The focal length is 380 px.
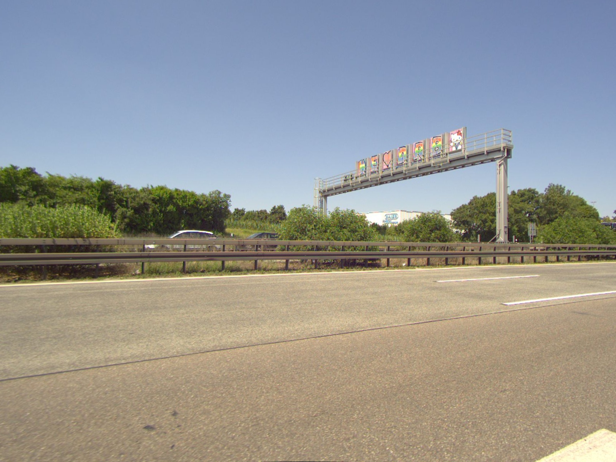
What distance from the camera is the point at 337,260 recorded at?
17.0 meters

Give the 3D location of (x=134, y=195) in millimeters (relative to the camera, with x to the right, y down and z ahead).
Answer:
(-15075, -2915, 32825)

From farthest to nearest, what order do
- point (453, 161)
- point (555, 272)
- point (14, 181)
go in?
point (14, 181) → point (453, 161) → point (555, 272)

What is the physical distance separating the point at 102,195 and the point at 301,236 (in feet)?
78.2

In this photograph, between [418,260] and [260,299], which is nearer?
[260,299]

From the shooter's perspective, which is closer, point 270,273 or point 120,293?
point 120,293

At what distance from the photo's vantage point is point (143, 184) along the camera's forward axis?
34.9m

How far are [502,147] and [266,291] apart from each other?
827 inches

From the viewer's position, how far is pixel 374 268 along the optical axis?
51.2 feet

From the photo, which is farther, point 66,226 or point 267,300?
point 66,226

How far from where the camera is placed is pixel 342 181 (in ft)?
127

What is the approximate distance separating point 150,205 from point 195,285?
2680cm

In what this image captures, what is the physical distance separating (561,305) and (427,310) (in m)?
3.46

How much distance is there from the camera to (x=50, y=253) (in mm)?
10850

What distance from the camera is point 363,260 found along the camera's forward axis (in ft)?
62.5

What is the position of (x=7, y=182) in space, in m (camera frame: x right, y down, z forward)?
(-23.44, -3.62, 29.47)

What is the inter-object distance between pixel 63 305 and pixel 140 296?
57.2 inches

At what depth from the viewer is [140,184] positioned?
3459 cm

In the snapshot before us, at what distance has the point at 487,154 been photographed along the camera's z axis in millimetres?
25075

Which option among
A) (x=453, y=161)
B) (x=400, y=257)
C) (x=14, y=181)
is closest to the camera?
(x=400, y=257)

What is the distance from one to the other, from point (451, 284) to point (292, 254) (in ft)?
20.3

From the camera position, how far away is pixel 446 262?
748 inches

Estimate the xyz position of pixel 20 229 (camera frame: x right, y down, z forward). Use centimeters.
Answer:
(-827, -3, 1087)
